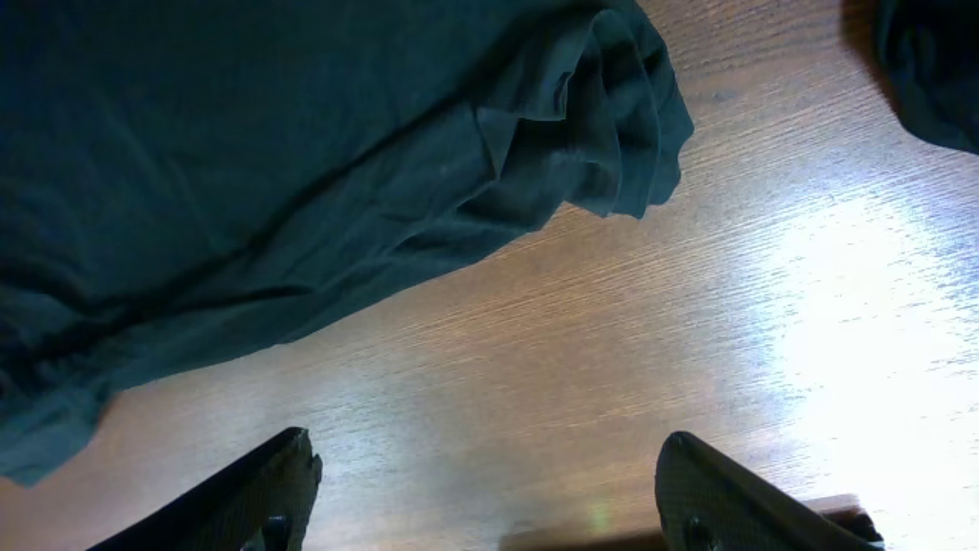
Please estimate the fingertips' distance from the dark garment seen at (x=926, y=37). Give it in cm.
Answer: roughly 26.2 cm
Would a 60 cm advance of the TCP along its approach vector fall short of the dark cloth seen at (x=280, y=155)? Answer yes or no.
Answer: no
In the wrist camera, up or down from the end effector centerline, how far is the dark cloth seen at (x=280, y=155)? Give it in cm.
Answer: up by 1.2 cm
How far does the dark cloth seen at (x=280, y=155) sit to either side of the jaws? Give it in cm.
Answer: left by 12.6 cm
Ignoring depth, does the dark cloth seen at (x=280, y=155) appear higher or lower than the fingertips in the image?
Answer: higher
